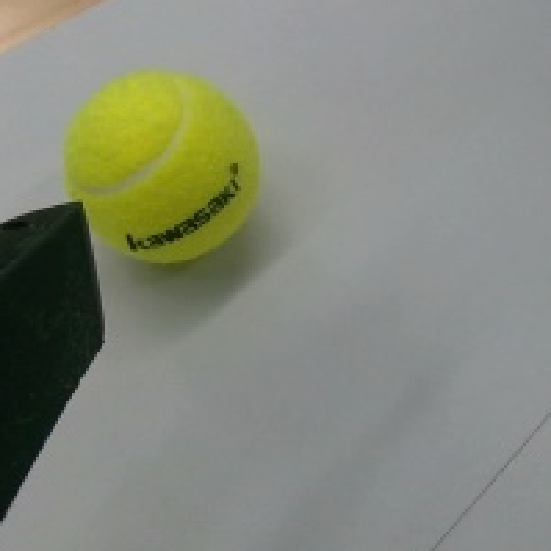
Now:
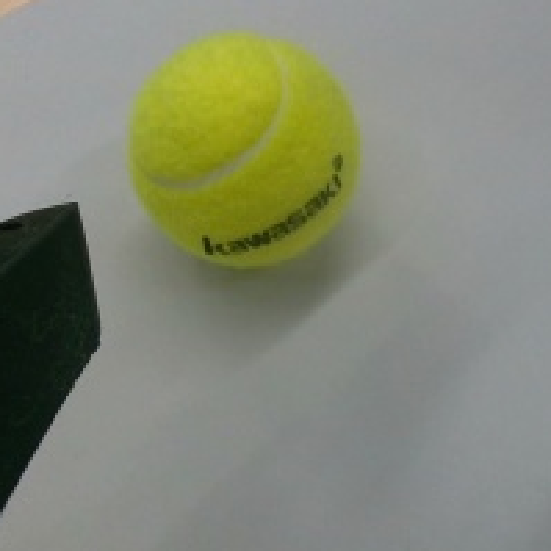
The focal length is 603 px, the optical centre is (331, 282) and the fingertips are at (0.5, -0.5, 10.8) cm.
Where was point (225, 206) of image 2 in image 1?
[140, 206]
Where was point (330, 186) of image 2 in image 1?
[229, 188]
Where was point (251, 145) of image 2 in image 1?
[158, 155]
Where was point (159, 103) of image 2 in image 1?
[84, 127]
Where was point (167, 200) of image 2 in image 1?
[93, 204]
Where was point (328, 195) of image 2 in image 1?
[227, 196]
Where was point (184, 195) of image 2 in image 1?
[106, 198]
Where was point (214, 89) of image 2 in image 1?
[128, 113]
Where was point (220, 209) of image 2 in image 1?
[136, 208]
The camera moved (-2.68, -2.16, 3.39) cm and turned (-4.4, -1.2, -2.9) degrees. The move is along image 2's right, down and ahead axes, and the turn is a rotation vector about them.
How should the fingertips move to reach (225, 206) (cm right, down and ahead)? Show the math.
Same point in image 1: (140, 206)
Lens distortion: small
Corrected for the turn = (140, 206) rotated by (4.4, 1.2, 2.9) degrees = (157, 150)
Parallax in x = 157 - 225 = -68 px
Pixels from centre = 157 - 331 = -174 px
Depth = (focal length * move right - pixels from centre * move ahead) / parallax = (603 * (-2.68) - (-174) * 3.39) / (-68) = (-1616.04 - (-589.86)) / (-68) = -1026.18 / (-68) = 15.1 cm
Right of the camera = (x - centre x) * depth / focal length = (225 - 331) * 15.1 / 603 = -2.7 cm
Down from the camera = (y - centre y) * depth / focal length = (206 - 282) * 15.1 / 603 = -1.9 cm
Offset = (right, down, depth) - fingertips = (-2.7, -1.9, 15.1) - (0.5, -0.5, 10.8) = (-3.2, -1.4, 4.3) cm
Between the fingers? no
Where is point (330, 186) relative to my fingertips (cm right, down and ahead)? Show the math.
Same point in image 1: (229, 188)
Lens distortion: small
Corrected for the turn = (229, 188) rotated by (4.4, 1.2, 2.9) degrees = (247, 135)
Parallax in x = 247 - 330 = -83 px
Pixels from centre = 247 - 331 = -84 px
Depth = (focal length * move right - pixels from centre * move ahead) / parallax = (603 * (-2.68) - (-84) * 3.39) / (-83) = (-1616.04 - (-284.76)) / (-83) = -1331.28 / (-83) = 16.0 cm
Right of the camera = (x - centre x) * depth / focal length = (330 - 331) * 16.0 / 603 = 0.0 cm
Down from the camera = (y - centre y) * depth / focal length = (186 - 282) * 16.0 / 603 = -2.5 cm
Offset = (right, down, depth) - fingertips = (0.0, -2.5, 16.0) - (0.5, -0.5, 10.8) = (-0.5, -2.0, 5.2) cm
Between the fingers? no
